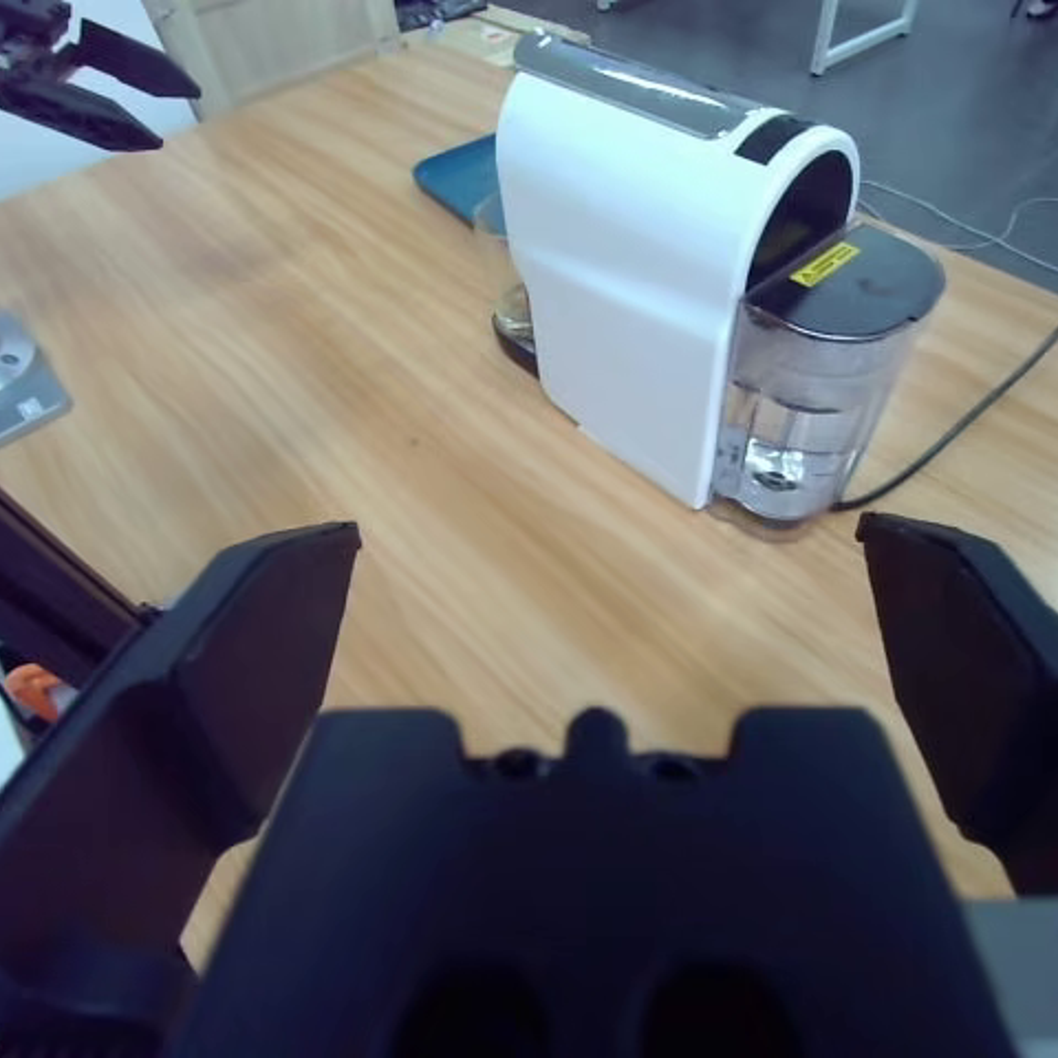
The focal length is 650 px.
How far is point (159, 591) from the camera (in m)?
0.44
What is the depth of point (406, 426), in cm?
51.8
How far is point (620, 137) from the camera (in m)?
0.34
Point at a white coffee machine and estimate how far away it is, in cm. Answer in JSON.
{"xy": [662, 197], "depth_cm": 32.8}
